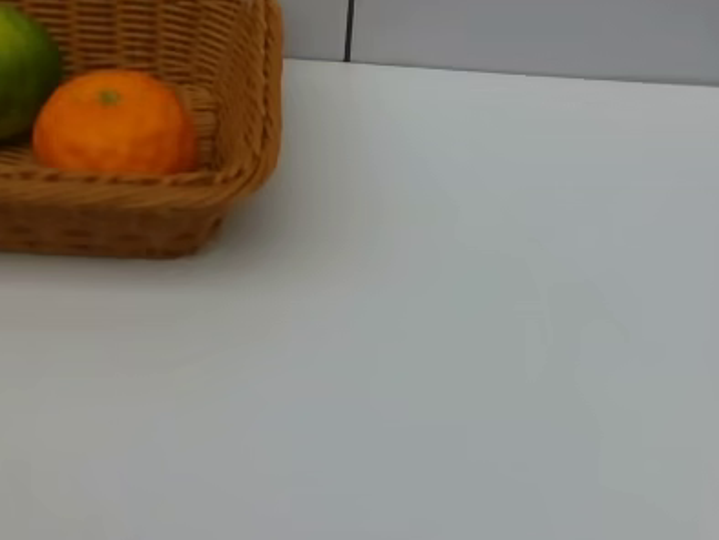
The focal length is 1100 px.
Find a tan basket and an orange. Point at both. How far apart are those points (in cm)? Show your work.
Tan basket: at (252, 95), depth ≈ 56.0 cm
Orange: at (114, 124), depth ≈ 51.0 cm
Offset in the image plane ≈ 6.2 cm
Depth offset = 56.0 - 51.0 = 5.0 cm
Distance = sqrt(offset in the image plane^2 + depth offset^2) = sqrt(6.2^2 + 5.0^2) = 8.0 cm
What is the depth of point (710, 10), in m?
0.691
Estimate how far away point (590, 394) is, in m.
0.516
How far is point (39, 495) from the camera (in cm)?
44.3
